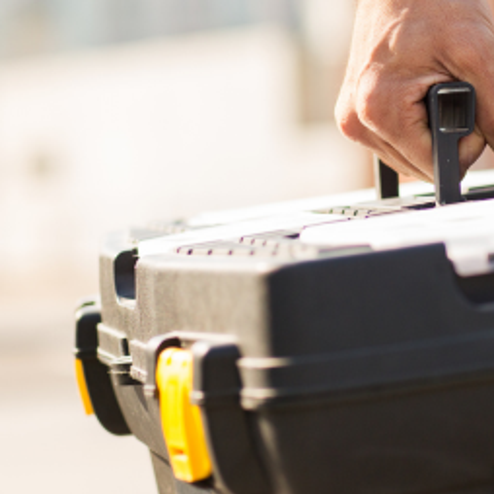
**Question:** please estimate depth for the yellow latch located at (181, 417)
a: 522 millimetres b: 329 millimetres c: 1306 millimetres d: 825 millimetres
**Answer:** d

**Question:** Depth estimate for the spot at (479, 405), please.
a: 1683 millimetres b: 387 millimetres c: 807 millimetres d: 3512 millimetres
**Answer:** c

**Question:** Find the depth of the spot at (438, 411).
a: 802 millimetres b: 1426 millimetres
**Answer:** a

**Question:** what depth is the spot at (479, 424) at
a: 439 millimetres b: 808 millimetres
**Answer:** b

